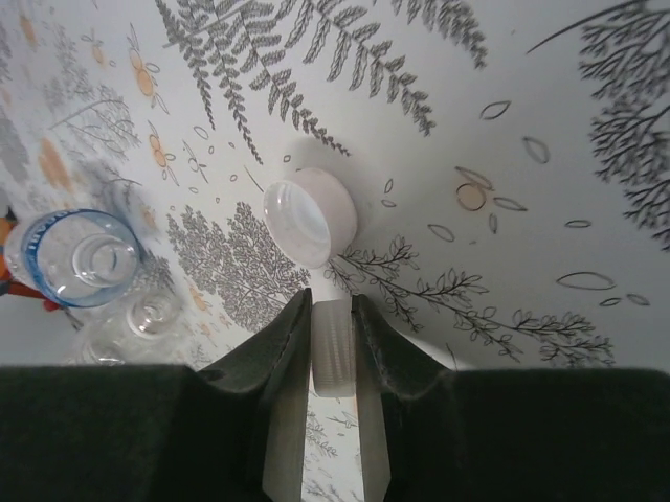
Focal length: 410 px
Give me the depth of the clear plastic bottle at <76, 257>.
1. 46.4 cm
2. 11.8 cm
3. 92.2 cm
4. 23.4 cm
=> 4
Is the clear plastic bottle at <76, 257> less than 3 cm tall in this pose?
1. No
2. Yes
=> 1
